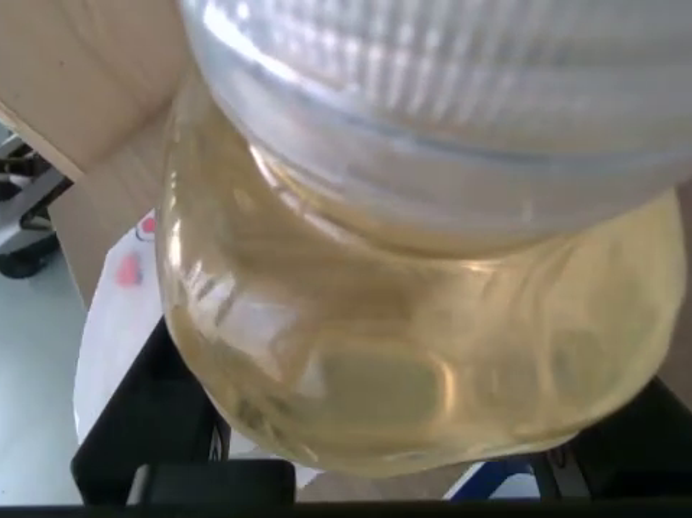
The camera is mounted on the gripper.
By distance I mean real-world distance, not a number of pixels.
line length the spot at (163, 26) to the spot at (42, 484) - 1.308 m
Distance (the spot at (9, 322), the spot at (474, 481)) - 1.905 m
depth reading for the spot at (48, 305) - 1.614 m
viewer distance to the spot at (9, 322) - 1.631 m
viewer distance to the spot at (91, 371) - 0.318 m
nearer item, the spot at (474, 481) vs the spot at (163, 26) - The spot at (474, 481)
